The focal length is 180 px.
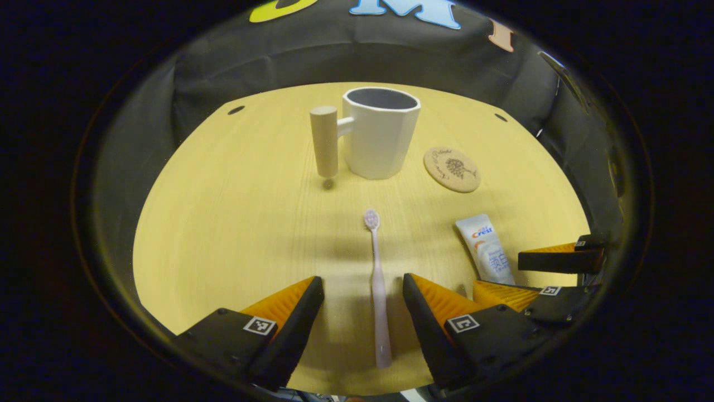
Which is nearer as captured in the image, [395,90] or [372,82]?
[395,90]

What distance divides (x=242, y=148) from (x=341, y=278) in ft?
0.96

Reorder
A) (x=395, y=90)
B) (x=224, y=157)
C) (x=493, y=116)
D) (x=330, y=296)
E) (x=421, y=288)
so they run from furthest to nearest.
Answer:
(x=493, y=116) → (x=224, y=157) → (x=395, y=90) → (x=330, y=296) → (x=421, y=288)

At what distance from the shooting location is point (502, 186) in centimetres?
21.4

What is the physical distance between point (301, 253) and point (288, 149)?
184mm

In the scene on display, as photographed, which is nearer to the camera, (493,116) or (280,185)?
(280,185)

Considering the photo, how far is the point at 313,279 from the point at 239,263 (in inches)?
3.73

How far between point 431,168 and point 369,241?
143 millimetres

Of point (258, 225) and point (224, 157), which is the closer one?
point (258, 225)

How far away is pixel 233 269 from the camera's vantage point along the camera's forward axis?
0.15 meters

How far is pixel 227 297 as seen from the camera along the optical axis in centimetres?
12.7

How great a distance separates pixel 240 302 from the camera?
0.417 feet

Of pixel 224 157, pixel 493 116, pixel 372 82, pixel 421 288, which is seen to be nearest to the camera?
pixel 421 288

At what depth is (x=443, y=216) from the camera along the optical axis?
7.46 inches

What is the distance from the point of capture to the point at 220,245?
0.16 metres

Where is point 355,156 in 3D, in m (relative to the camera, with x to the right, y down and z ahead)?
(-0.003, -0.061, 0.197)

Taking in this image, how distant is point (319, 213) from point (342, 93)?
15.50 inches

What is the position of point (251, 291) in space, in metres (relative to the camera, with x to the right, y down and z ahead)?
(-0.109, 0.103, 0.137)

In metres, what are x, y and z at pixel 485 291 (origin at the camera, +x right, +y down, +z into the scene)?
(0.107, 0.084, 0.100)

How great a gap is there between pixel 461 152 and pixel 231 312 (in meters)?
0.36

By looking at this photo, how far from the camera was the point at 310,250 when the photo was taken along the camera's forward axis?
16.7cm

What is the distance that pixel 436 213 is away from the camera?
0.19 meters

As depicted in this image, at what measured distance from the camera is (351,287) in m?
0.15
